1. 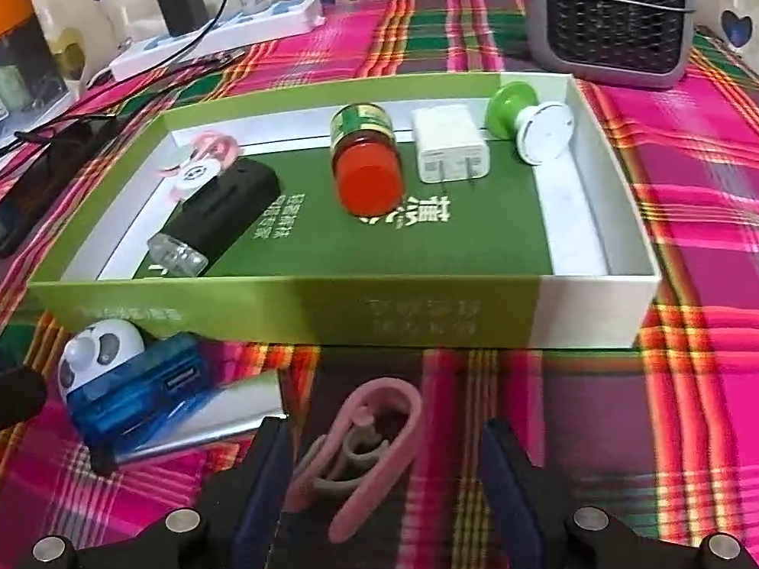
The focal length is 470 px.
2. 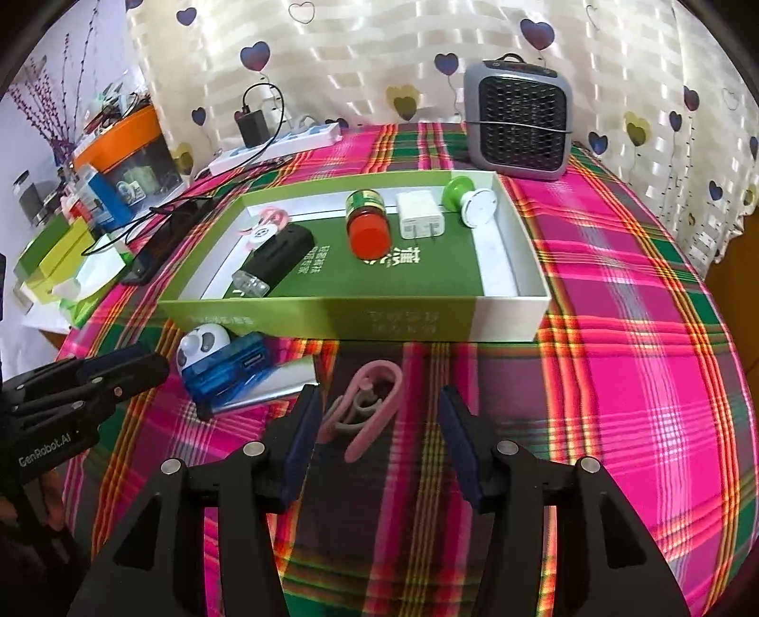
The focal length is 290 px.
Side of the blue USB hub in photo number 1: left.
